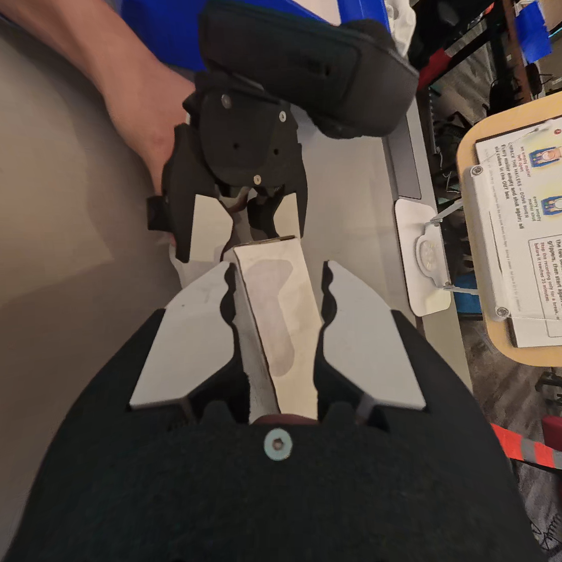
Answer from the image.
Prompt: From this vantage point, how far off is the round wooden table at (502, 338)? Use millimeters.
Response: ~321 mm

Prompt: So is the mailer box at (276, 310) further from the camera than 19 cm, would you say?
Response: no

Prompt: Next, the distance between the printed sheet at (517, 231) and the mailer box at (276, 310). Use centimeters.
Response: ~36.1 cm

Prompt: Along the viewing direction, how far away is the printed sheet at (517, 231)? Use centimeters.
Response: ~30.9 cm

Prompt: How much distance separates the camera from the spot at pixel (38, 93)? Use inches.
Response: ~7.1 in

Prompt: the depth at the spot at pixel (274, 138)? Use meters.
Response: ~0.150 m

